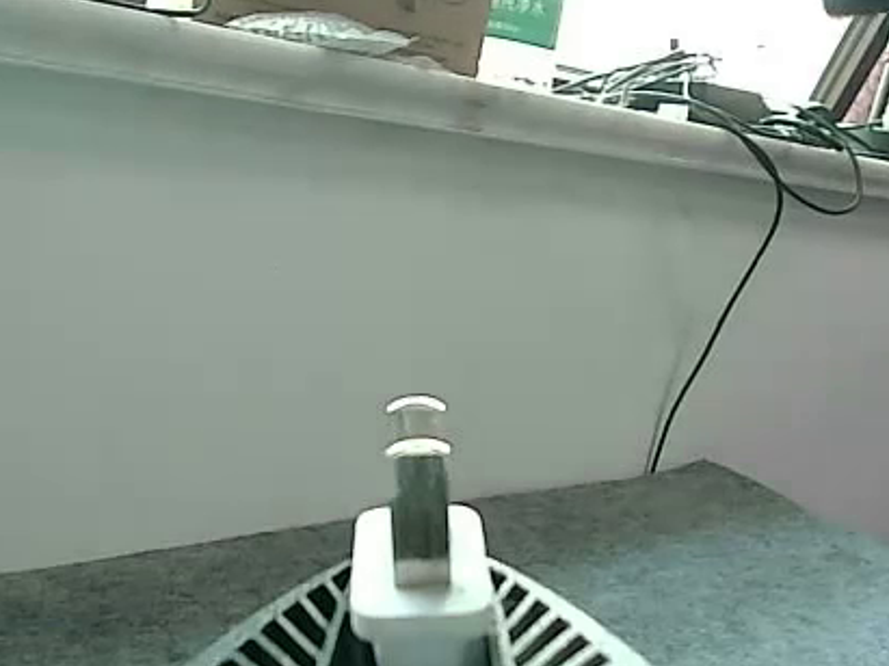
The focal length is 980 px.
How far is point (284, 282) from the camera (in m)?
0.531
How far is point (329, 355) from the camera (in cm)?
56.5
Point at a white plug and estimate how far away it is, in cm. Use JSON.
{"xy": [418, 578], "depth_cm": 11.8}
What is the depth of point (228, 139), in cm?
48.6
